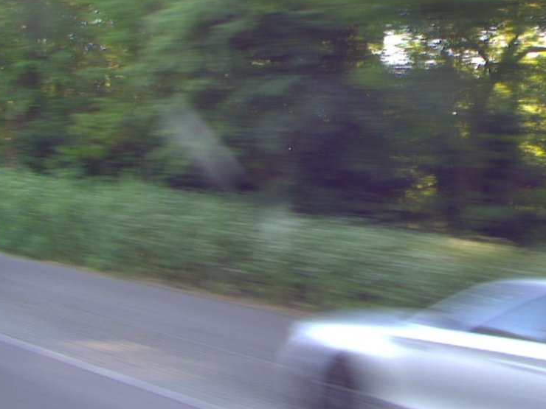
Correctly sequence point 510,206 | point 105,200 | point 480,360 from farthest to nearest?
point 105,200, point 510,206, point 480,360

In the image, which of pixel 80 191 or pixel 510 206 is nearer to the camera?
pixel 510 206

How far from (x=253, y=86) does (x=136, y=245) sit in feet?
12.2

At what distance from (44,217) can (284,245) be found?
20.5 feet

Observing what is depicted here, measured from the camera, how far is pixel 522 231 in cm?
1302

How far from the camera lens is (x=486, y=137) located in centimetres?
1419

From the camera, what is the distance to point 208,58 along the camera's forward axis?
43.1ft

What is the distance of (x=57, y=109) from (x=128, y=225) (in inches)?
427

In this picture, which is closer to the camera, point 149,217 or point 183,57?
point 183,57

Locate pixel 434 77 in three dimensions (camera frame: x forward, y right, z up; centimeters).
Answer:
(937, 210, 160)

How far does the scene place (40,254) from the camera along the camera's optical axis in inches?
577

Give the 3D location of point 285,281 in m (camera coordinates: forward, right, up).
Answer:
(11.54, 0.20, -1.16)

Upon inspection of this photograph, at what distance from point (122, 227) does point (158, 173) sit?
185 inches

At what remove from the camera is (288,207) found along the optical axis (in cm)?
1386

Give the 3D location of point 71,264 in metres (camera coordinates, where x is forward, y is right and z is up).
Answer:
(14.31, -3.77, -1.12)

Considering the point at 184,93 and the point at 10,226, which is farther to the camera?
the point at 10,226

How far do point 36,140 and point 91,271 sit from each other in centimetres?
675

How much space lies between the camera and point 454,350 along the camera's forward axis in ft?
16.0

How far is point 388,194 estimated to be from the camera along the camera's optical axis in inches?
620

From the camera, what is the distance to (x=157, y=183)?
599 inches

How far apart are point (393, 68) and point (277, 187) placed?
3630mm

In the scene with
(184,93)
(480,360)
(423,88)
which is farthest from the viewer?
(184,93)

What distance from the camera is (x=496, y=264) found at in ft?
32.1
